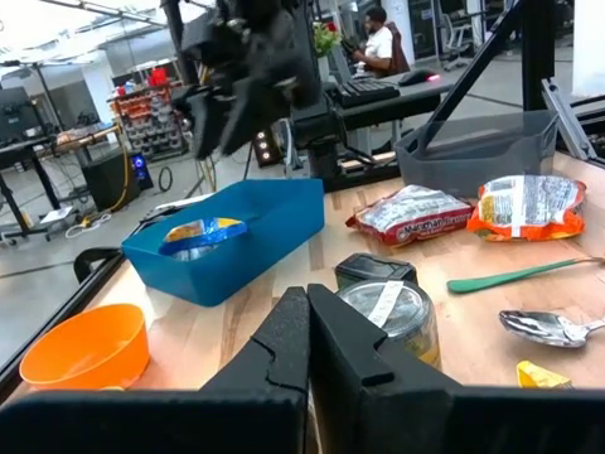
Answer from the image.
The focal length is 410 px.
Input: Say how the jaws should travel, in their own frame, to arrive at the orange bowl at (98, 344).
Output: left: 0.191 m, down: 0.210 m, forward: 0.274 m
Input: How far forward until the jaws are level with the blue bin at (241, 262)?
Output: 0.354 m
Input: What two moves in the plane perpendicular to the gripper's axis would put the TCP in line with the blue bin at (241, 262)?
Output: left: 0.041 m, down: 0.149 m
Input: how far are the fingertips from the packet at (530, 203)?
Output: 0.424 m
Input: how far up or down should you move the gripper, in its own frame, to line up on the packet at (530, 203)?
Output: down: 0.064 m
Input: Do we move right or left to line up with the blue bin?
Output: left
